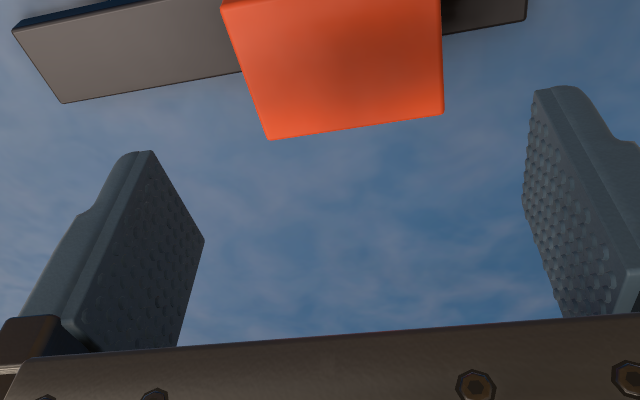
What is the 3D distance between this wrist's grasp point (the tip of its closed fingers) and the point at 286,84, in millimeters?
58

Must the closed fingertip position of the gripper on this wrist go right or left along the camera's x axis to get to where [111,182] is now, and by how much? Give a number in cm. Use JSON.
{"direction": "left", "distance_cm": 5.8}

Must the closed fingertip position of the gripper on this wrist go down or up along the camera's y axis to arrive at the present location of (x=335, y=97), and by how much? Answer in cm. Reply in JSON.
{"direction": "up", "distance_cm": 3.1}

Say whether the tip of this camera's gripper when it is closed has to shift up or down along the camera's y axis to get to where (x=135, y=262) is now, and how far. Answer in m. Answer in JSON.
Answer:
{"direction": "down", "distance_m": 0.021}

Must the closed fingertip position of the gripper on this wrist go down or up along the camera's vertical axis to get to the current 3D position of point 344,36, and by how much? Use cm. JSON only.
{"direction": "up", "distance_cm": 4.8}

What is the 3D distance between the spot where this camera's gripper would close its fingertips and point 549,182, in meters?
0.051

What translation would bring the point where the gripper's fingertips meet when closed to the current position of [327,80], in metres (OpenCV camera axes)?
(-0.004, -0.036, 0.040)

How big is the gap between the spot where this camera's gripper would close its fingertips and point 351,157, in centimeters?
14.0

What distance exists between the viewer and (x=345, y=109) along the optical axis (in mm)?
179

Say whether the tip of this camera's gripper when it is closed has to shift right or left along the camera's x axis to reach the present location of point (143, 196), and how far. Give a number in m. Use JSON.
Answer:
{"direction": "left", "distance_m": 0.050}

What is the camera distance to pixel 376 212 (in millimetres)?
300

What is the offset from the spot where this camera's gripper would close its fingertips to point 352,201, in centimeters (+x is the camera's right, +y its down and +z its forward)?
(1.4, 0.7, 16.3)

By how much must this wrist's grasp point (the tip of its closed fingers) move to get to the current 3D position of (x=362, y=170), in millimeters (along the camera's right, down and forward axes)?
(18, -11, 145)

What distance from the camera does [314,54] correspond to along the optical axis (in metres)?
0.164

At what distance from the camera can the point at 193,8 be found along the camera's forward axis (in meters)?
0.200

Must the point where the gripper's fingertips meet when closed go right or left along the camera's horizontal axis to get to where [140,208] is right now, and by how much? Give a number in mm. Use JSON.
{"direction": "left", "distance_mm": 50}

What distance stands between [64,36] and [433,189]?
205 millimetres

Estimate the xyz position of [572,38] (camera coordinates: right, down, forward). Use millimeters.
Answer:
(114, -73, 216)

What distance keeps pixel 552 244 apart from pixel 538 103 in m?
0.032

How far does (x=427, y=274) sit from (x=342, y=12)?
0.761 feet
